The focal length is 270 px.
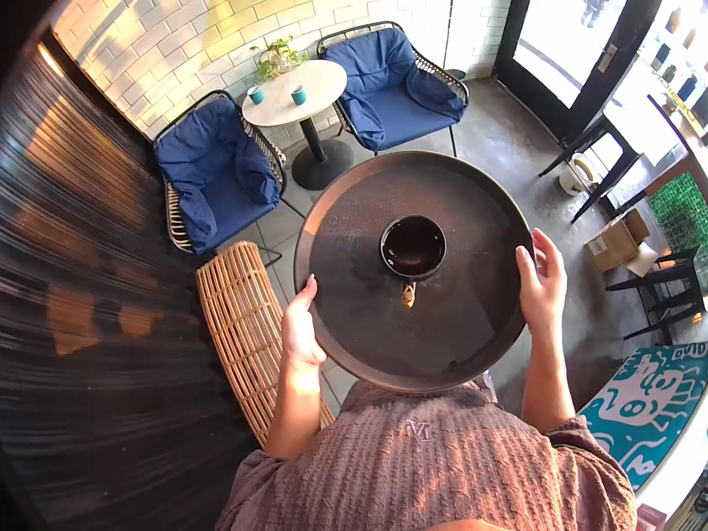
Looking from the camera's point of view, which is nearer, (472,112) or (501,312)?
(501,312)

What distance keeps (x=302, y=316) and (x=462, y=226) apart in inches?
10.13

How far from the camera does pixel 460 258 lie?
36.2 cm

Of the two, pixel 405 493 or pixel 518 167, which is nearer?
pixel 405 493

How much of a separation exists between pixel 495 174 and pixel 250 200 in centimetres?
155.5

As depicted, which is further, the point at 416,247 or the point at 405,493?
the point at 416,247

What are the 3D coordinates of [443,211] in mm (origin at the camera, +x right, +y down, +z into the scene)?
(128, -79, 375)

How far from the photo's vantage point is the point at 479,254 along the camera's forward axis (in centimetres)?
35.8

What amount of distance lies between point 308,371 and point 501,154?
6.311 feet

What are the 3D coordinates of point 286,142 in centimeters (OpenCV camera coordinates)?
(-52.1, -91.8, 185.1)

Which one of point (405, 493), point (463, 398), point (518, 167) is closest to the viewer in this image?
point (405, 493)

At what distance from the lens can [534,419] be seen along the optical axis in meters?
0.292

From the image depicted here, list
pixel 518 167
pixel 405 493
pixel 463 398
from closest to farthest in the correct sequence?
pixel 405 493 < pixel 463 398 < pixel 518 167

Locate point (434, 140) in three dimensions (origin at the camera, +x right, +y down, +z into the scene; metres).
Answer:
(0.513, -0.824, 1.600)

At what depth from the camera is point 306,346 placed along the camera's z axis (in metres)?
0.348

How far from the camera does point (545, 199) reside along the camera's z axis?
1.507m

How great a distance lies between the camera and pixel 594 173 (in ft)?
4.532

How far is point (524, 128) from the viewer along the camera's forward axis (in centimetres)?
159.1

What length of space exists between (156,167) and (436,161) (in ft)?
5.290

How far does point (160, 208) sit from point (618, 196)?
3.550 m

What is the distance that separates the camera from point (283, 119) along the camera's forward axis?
1156 millimetres

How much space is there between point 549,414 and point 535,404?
3.0 centimetres

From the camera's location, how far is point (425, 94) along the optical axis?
128.5 cm
